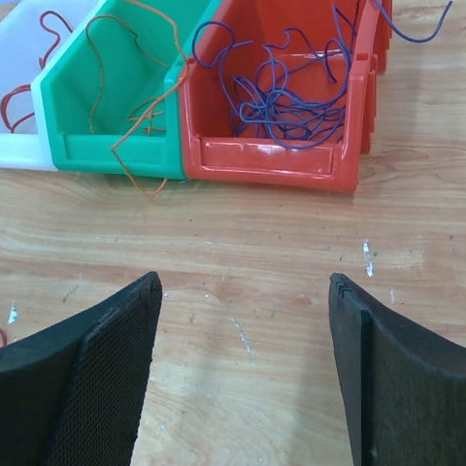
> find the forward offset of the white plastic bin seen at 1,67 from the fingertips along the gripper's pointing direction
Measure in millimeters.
Roughly 294 mm.
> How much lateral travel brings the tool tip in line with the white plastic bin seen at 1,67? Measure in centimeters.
Just about 24.6 cm left.
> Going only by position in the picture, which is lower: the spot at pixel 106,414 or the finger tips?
In the picture, the spot at pixel 106,414 appears lower than the finger tips.
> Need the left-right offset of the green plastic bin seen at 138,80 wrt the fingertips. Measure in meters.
Should be 0.115 m left.
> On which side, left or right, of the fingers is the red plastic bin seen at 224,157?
I'm going with left.
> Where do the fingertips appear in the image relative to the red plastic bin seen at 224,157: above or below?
In the image, the fingertips are below the red plastic bin seen at 224,157.
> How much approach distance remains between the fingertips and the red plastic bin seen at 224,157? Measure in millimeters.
136 mm.
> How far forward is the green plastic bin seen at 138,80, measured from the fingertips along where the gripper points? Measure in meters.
Looks like 0.288 m.
